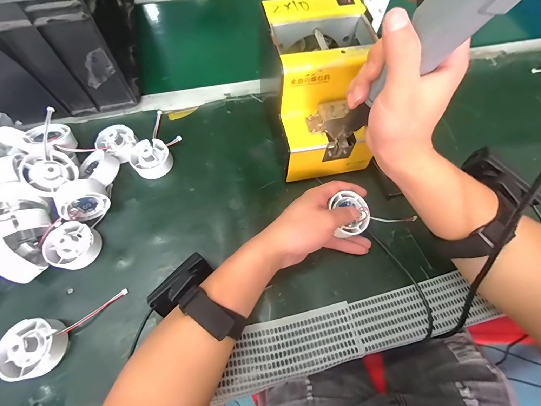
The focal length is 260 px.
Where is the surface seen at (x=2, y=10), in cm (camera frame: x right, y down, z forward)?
(-29.1, -20.9, 28.5)

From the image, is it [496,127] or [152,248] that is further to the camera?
[496,127]

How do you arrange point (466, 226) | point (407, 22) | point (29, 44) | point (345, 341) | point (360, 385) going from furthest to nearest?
point (360, 385)
point (29, 44)
point (345, 341)
point (466, 226)
point (407, 22)

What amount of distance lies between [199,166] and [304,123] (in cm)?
16.6

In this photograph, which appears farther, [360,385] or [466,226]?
[360,385]

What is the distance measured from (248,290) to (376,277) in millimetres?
166

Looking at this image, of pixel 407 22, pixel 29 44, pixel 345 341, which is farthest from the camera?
pixel 29 44

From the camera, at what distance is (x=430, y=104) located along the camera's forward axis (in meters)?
0.202

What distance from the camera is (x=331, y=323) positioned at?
0.976ft

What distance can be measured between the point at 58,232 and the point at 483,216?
0.461 metres

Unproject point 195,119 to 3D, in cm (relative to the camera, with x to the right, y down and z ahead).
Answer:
(-12.1, -13.5, 42.4)

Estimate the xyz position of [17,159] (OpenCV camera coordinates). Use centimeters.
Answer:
(-32.7, -5.7, 33.9)

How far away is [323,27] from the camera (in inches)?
12.81

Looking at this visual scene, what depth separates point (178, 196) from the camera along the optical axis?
364 mm

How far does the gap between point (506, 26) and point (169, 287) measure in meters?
1.051

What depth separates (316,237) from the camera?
270mm

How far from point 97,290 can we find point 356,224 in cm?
32.5

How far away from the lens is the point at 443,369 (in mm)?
451

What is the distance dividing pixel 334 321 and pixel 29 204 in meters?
0.398

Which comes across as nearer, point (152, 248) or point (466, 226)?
point (466, 226)

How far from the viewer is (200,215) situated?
1.129ft

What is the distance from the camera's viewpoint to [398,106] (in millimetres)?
195

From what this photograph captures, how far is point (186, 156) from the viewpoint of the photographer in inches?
15.50
